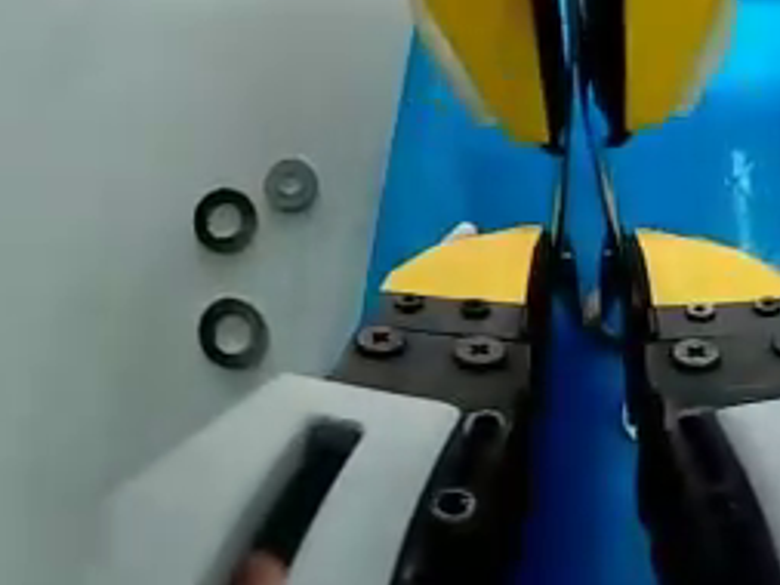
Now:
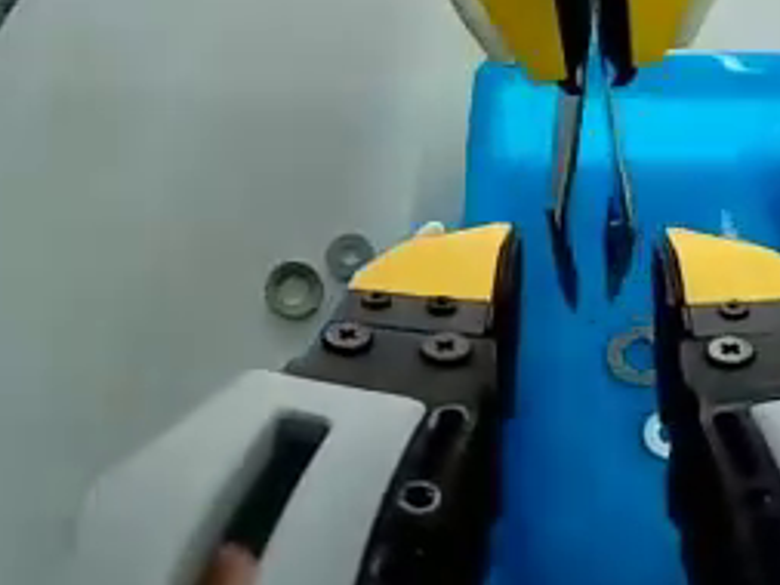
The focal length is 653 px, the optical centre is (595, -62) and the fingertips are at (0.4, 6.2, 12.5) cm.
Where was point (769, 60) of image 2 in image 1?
out of view
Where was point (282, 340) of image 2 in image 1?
[214, 270]
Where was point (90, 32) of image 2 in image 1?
out of view
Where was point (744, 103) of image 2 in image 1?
[766, 6]
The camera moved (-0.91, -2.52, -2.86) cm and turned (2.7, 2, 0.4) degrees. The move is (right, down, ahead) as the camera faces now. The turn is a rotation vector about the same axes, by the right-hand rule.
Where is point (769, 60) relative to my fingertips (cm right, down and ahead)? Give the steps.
In image 1: out of view, so can't triangulate
Estimated depth ≈ 19.0 cm
Right of the camera ≈ 5.2 cm
Down from the camera ≈ 3.7 cm
Offset = (right, down, depth) - fingertips = (5.2, 3.7, 19.0) - (0.4, 6.2, 12.5) = (4.8, -2.5, 6.5) cm
Between the fingers? no
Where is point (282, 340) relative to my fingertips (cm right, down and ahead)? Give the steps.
In image 1: (214, 270)
Lens distortion: too large to triangulate
Estimated depth ≈ 15.1 cm
Right of the camera ≈ -9.3 cm
Down from the camera ≈ 12.0 cm
Offset = (right, down, depth) - fingertips = (-9.3, 12.0, 15.1) - (0.4, 6.2, 12.5) = (-9.7, 5.8, 2.6) cm
Between the fingers? no
